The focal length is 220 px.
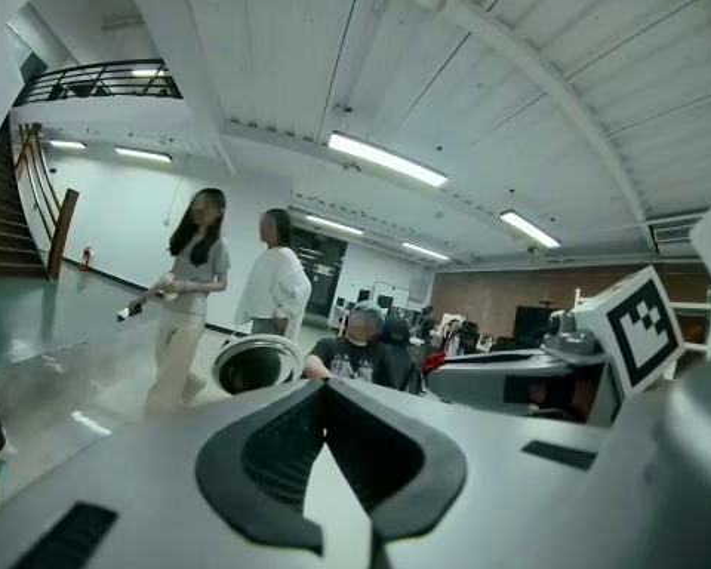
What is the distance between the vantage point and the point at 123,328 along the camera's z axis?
1515 mm

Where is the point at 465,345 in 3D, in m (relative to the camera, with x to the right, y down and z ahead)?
(1.981, 1.099, 3.832)

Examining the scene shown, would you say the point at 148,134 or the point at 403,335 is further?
the point at 148,134

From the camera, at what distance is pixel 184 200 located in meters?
3.006

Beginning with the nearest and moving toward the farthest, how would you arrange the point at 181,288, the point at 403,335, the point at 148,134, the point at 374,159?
the point at 181,288
the point at 403,335
the point at 374,159
the point at 148,134

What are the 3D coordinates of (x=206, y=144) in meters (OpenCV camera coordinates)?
(-2.239, -2.170, 2.609)

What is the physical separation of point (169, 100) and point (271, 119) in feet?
4.862

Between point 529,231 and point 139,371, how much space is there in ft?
15.411

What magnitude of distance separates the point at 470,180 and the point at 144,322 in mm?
4261

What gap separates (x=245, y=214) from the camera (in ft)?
11.037

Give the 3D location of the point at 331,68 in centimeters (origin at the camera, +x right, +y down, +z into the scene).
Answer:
(-13.8, -173.0, 134.9)

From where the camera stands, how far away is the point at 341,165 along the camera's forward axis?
2.499 meters

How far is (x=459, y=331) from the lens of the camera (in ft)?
12.513

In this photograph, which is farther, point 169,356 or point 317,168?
point 317,168

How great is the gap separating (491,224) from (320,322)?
3674mm

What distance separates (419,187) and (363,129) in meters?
1.135

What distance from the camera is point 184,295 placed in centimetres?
98.2

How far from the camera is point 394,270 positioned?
16.191ft

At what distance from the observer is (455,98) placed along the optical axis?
144.6 cm

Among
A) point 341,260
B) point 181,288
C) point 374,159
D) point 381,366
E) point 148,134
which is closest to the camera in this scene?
point 181,288

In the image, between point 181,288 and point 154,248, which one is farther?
point 154,248

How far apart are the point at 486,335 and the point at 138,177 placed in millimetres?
7738

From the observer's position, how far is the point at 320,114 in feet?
6.291
